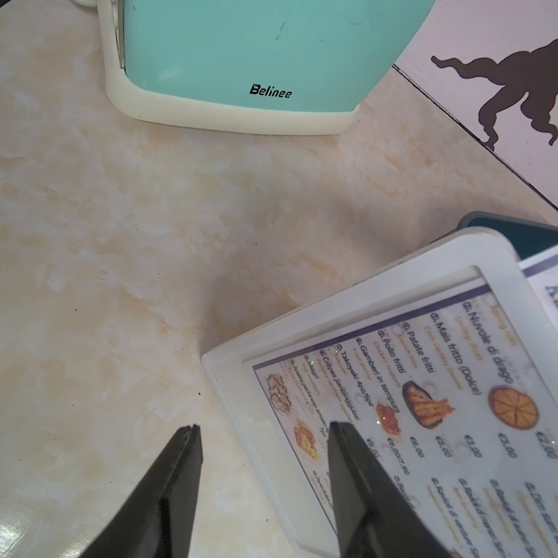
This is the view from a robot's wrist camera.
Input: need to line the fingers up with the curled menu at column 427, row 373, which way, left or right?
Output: right
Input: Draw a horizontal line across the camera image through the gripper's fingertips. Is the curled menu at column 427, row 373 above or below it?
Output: above
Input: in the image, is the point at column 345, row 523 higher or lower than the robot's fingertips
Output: lower
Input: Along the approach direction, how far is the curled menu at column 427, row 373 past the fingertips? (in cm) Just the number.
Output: 3.6
